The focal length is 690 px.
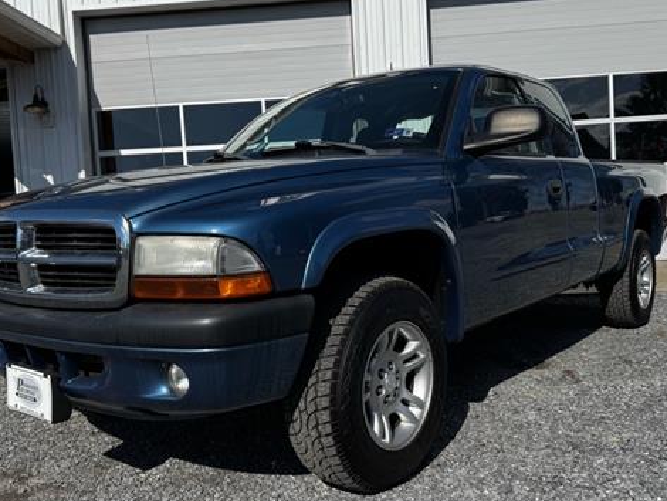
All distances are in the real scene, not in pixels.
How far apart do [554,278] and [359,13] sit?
610 centimetres

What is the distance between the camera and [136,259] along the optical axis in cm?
218

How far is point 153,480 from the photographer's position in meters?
2.77

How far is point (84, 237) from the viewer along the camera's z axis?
91.2 inches

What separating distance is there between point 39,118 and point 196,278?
8094mm

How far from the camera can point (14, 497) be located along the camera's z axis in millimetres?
2705

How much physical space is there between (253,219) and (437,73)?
1.72m

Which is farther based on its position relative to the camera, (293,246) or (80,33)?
(80,33)

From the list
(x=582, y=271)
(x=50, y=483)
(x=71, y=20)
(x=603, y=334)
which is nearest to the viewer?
(x=50, y=483)

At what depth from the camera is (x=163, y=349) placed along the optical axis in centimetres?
209

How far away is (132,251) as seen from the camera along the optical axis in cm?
218

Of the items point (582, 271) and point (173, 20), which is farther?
point (173, 20)

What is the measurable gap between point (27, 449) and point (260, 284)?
70.9 inches

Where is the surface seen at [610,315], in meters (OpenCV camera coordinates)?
(2.03, 0.48, 5.04)

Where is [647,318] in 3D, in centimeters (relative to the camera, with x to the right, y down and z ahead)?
(242, 52, 529)

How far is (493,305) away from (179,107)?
711 cm

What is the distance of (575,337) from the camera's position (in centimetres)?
497

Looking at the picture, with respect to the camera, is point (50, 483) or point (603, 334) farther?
point (603, 334)

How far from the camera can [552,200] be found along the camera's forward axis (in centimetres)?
372

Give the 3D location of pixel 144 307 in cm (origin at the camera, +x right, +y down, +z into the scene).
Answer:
(-60, 18, 218)

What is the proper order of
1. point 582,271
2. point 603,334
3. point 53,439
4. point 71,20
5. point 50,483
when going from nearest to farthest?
1. point 50,483
2. point 53,439
3. point 582,271
4. point 603,334
5. point 71,20

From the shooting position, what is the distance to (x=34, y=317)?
2.41m

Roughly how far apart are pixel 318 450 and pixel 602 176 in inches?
117
